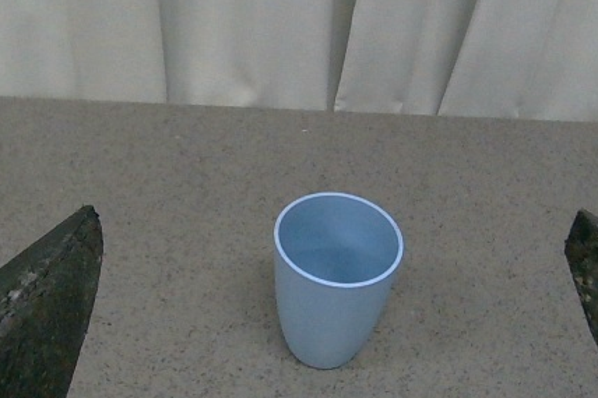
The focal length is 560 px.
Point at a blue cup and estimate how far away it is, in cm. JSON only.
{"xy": [337, 242], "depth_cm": 39.1}
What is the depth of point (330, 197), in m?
0.370
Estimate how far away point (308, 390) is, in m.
0.368
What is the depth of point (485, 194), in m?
0.553
